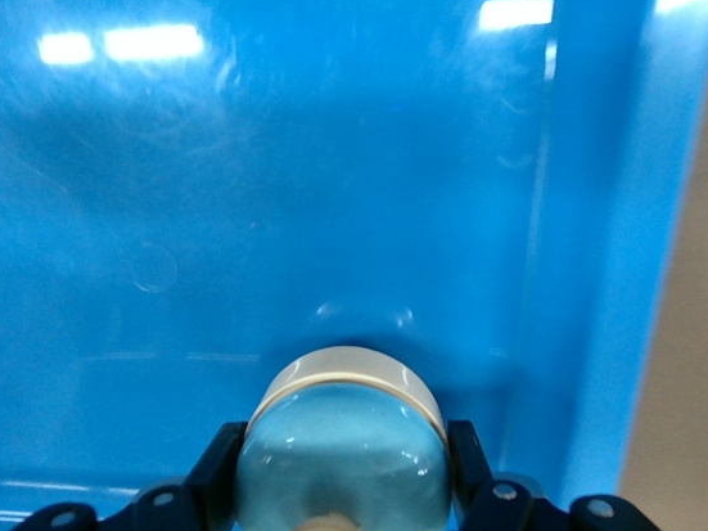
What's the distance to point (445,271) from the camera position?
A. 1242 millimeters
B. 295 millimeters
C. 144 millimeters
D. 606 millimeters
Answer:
C
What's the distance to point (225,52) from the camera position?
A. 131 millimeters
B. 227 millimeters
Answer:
A
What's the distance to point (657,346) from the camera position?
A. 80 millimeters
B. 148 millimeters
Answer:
B
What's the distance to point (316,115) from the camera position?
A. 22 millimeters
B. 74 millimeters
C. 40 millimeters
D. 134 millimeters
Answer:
D
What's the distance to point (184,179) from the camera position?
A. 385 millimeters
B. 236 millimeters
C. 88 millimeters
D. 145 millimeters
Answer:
D
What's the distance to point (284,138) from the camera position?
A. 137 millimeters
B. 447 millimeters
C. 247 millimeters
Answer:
A
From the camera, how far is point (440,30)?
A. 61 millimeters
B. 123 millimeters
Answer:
B
